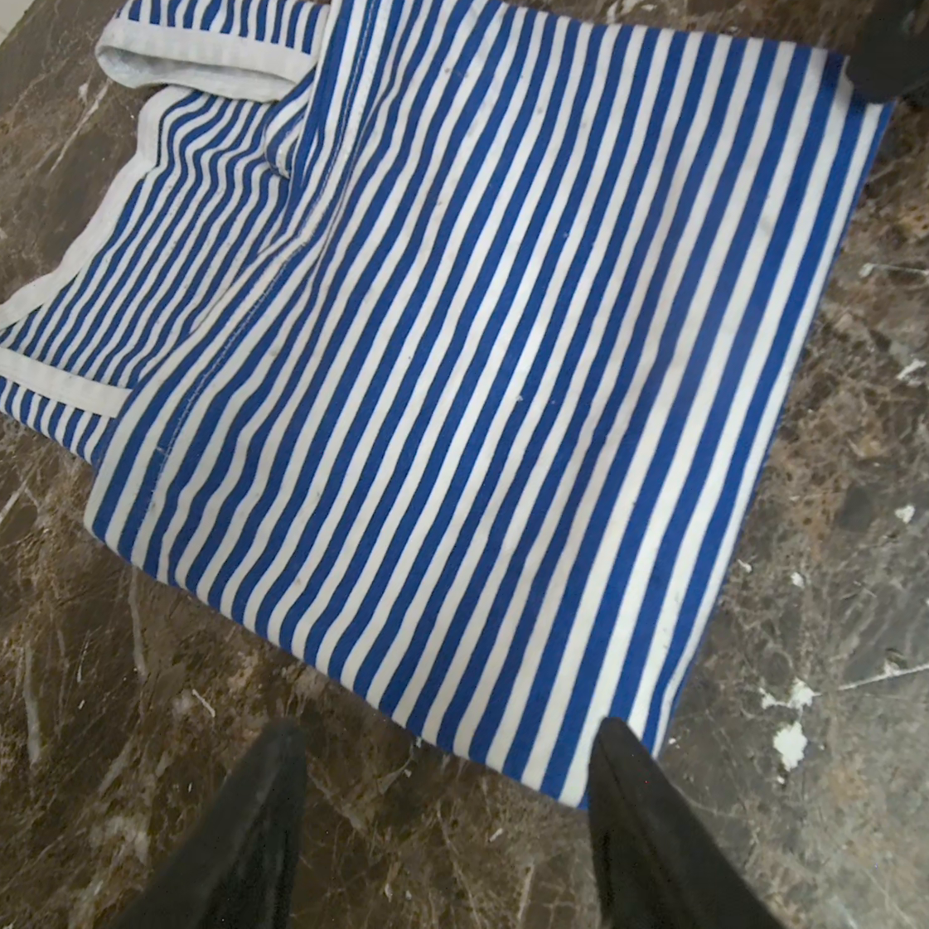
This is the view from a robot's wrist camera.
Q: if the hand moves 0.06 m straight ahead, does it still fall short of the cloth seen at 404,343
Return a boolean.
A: True
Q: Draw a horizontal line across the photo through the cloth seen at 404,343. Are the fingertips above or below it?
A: Below
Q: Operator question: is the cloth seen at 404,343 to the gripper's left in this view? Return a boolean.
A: True
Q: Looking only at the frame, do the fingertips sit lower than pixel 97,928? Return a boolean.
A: False
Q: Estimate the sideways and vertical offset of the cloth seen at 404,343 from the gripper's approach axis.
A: Left 0.014 m, then up 0.025 m
